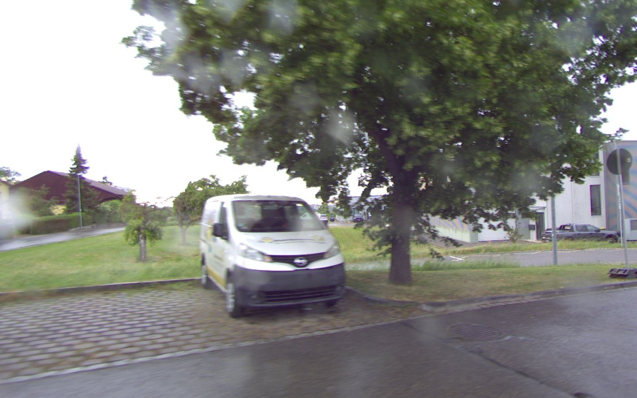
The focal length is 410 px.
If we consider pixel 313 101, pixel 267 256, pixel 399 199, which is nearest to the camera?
pixel 313 101

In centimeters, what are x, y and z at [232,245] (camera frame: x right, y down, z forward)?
(-121, 63, 581)

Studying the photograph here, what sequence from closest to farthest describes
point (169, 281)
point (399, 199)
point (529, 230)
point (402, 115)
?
1. point (402, 115)
2. point (399, 199)
3. point (169, 281)
4. point (529, 230)

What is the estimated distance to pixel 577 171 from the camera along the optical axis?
330 inches

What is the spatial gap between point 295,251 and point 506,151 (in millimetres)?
4527

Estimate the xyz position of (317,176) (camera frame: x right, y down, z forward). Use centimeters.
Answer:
(-2, -35, 652)

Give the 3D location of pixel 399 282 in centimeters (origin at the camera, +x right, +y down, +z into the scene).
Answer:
(160, 158, 786)

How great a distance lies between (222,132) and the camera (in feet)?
31.3

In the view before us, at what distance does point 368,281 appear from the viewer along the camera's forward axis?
8120 mm

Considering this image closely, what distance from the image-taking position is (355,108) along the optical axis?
569 cm

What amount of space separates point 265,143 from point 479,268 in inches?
268

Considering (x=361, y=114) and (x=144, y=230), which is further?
(x=144, y=230)

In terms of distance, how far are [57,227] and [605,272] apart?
2554 inches

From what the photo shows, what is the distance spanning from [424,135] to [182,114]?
3755 millimetres

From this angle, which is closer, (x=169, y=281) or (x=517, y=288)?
(x=517, y=288)

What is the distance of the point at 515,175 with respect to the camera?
6.41 m

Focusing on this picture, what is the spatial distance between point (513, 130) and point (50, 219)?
2499 inches

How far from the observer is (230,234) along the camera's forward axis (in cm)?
600

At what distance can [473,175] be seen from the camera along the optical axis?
5.82 metres

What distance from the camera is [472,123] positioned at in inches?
213

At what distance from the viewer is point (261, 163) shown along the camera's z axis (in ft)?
22.1

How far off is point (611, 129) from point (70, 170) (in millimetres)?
73001

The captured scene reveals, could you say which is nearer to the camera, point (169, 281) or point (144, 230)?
point (169, 281)
